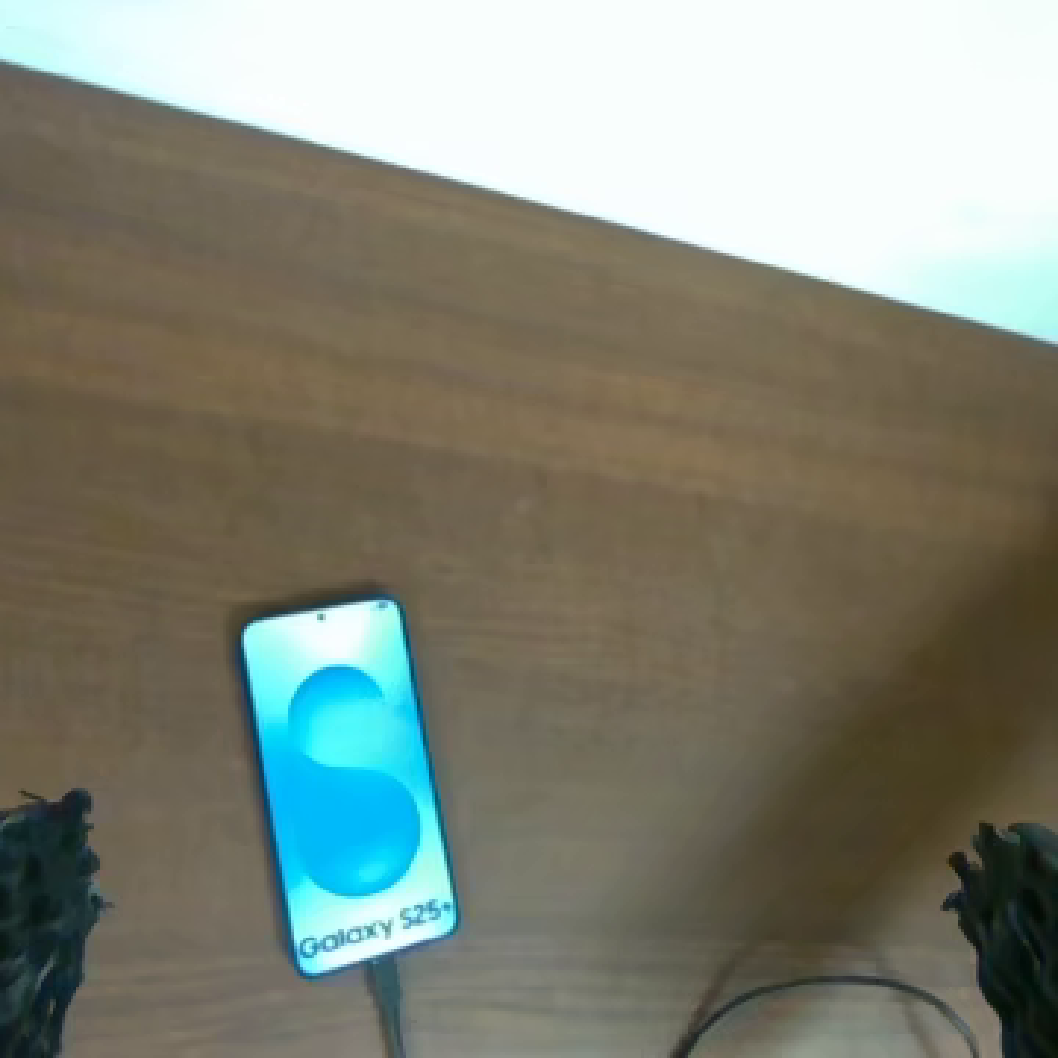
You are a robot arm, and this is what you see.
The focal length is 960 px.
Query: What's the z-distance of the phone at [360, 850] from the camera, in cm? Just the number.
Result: 42.6
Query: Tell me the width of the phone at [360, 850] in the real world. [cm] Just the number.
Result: 7.3
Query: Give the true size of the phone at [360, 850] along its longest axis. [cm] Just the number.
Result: 15.7
